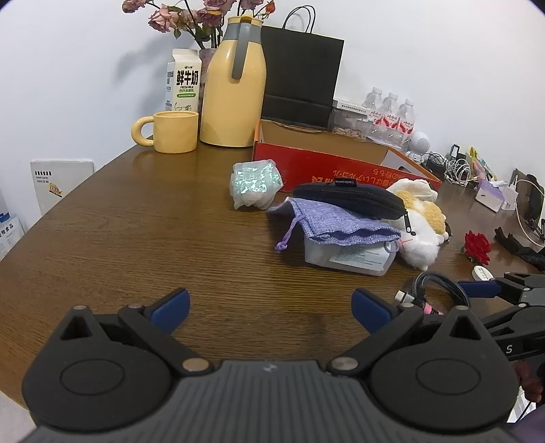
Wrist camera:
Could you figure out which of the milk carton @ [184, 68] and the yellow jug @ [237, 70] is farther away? the milk carton
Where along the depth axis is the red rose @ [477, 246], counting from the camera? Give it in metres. 0.29 metres
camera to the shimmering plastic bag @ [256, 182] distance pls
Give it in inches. 11 inches
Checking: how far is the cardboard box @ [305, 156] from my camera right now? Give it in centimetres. 34 centimetres
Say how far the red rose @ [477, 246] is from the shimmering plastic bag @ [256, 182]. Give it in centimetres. 34 centimetres
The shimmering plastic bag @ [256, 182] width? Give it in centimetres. 6 centimetres
